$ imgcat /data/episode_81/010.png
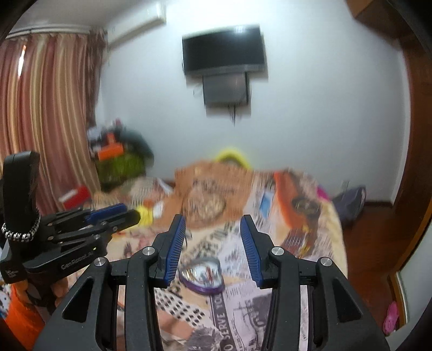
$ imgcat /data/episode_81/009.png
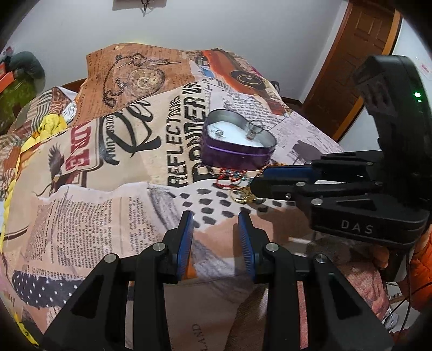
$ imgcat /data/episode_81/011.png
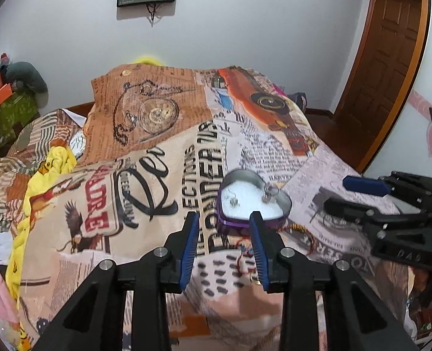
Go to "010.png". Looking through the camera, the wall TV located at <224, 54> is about one thousand one hundred thirty-seven millimetres away.
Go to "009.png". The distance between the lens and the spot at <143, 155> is one hundred ninety-four millimetres.
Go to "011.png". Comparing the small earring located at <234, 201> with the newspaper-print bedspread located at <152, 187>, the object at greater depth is the newspaper-print bedspread.
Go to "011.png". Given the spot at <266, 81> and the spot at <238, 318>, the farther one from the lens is the spot at <266, 81>.
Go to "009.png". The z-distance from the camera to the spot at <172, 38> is nine hundred sixty-three millimetres.
